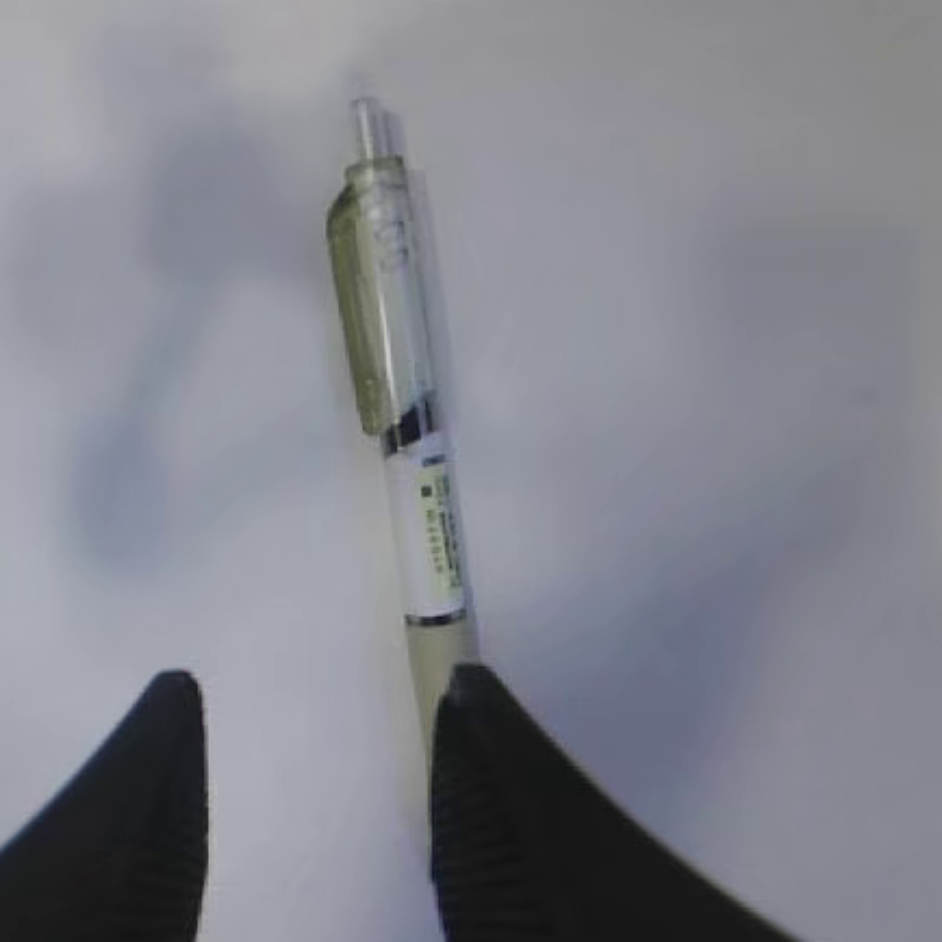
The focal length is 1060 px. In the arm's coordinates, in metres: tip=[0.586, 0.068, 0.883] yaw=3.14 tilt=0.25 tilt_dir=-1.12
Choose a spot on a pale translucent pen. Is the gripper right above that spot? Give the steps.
Pale translucent pen: pixel (372, 235)
Spot straight below the gripper: (355, 515)
Offset right in the picture ~ 0.002 m
Offset up in the picture ~ 0.053 m
Picture right, in the arm's axes = (cos(yaw), sin(yaw)) = (cos(3.14), sin(3.14)) = (-1.000, 0.002)
Picture up, in the arm's axes = (-sin(yaw), cos(yaw)) = (-0.002, -1.000)
Move = offset right * picture right + offset up * picture up = 0.002 * (-1.000, 0.002) + 0.053 * (-0.002, -1.000) = (-0.002, -0.053) m
New position = tip + move = (0.586, 0.068) + (-0.002, -0.053) = (0.584, 0.015) m
Length of the move = sqrt((-0.002)**2 + (-0.053)**2) = 0.053 m
Lined up (within 0.02 m)? 0.053 >= 0.02, so no
